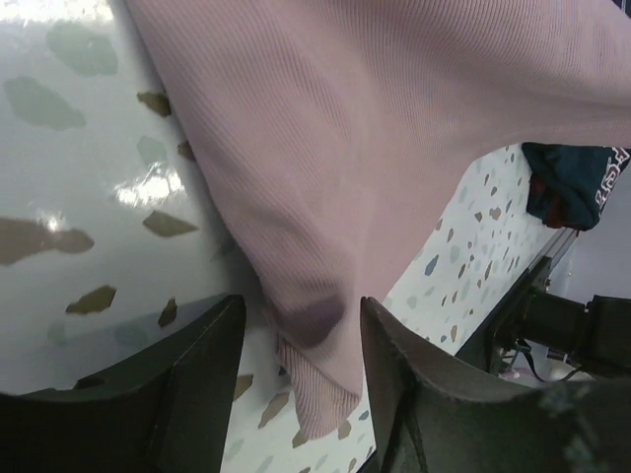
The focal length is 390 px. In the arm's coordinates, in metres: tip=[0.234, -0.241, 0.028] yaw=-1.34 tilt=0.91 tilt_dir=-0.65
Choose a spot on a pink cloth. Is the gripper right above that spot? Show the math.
Pink cloth: at (336, 117)
Going straight down, the gripper lands at: (300, 303)
Offset right in the picture ≈ 0.013 m
Offset up in the picture ≈ 0.069 m
Picture right, in the arm's axes = (cos(yaw), sin(yaw)) = (cos(-1.34), sin(-1.34)) = (0.229, -0.973)
Picture up, in the arm's axes = (-sin(yaw), cos(yaw)) = (0.973, 0.229)
Move = offset right × picture right + offset up × picture up = 0.013 × (0.229, -0.973) + 0.069 × (0.973, 0.229) = (0.070, 0.003) m
Target = tip + move = (0.234, -0.241) + (0.070, 0.003) = (0.304, -0.238) m
Length of the move = √(0.070² + 0.003²) = 0.070 m
Lined up (within 0.02 m)? 0.070 ≥ 0.02, so no
